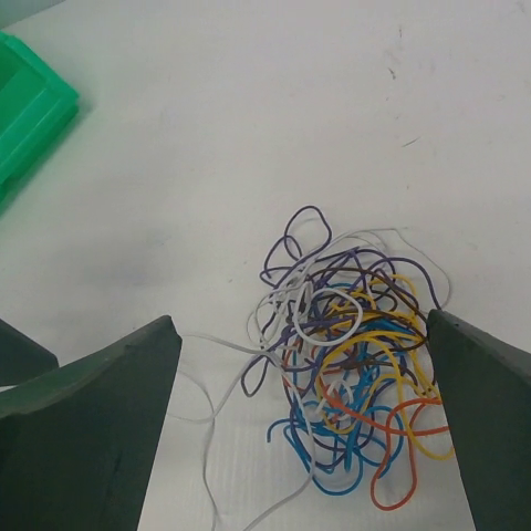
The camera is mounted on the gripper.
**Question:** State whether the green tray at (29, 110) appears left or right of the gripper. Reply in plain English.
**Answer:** Should be left.

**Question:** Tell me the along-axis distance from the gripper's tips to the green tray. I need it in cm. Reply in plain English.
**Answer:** Looks like 30.7 cm.

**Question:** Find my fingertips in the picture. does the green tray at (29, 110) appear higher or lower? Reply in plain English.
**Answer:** In the picture, the green tray at (29, 110) appears higher than the fingertips.

